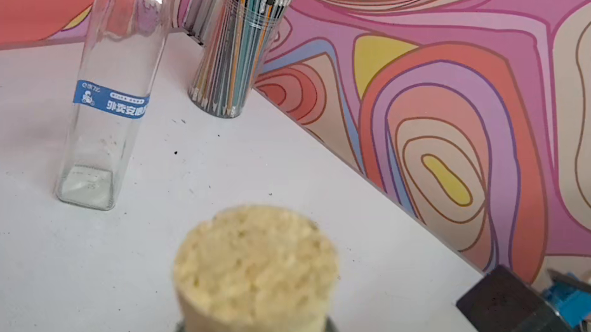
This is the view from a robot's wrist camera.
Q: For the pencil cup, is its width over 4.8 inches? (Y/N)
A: N
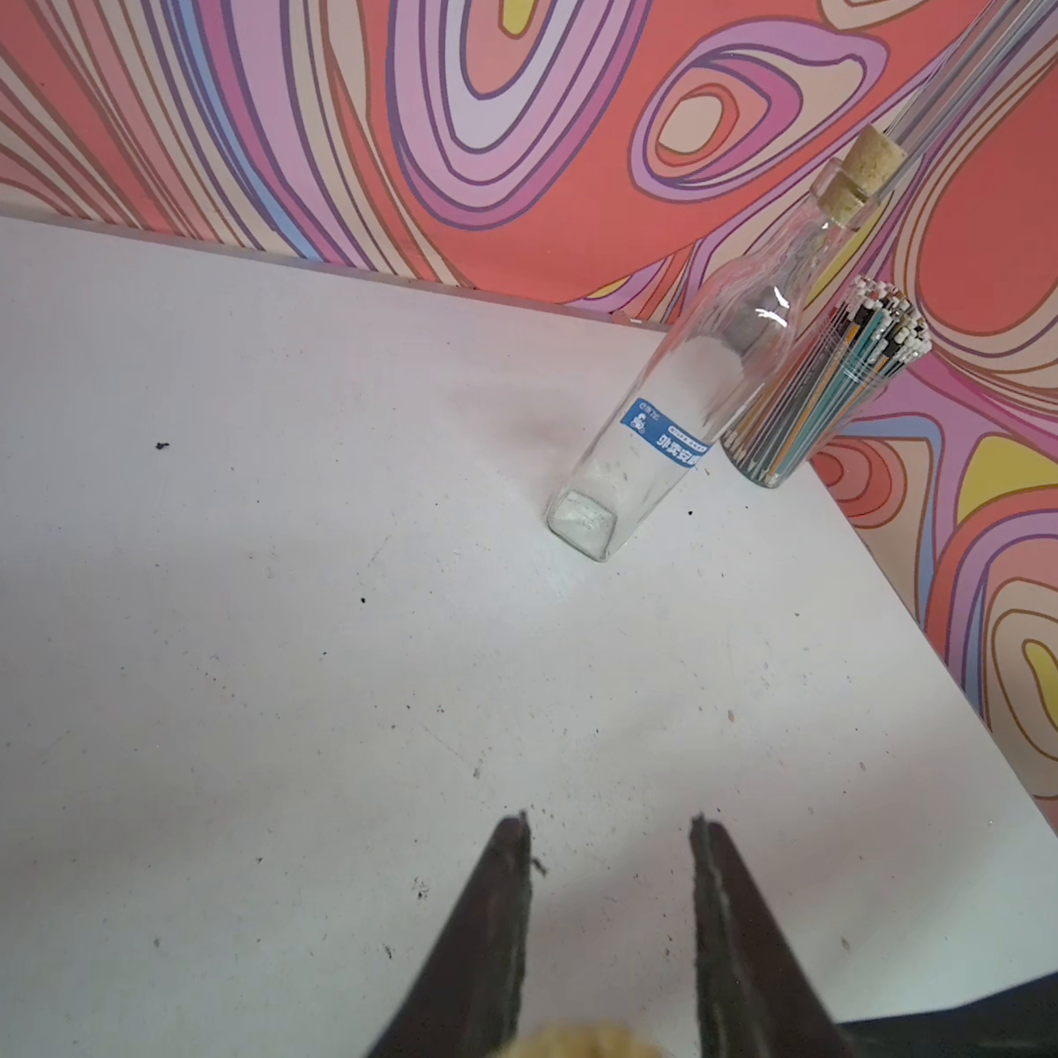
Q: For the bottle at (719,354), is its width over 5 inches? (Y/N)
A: N
